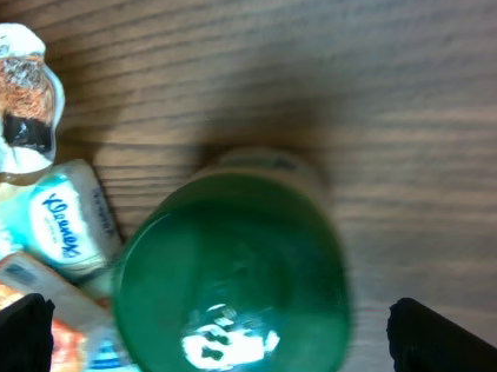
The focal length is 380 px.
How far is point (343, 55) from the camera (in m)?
0.159
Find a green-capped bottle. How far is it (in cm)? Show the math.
Location: (232, 278)
Opposite edges: (114, 269), (344, 269)
Span in pixels = 344 - 114 = 230 px
Actual span: about 6.0 cm
Depth = focal length * actual span / span in pixels = 380 * 6.0 / 230 = 9.9 cm
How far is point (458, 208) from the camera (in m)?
0.164
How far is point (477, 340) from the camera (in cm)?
7.0
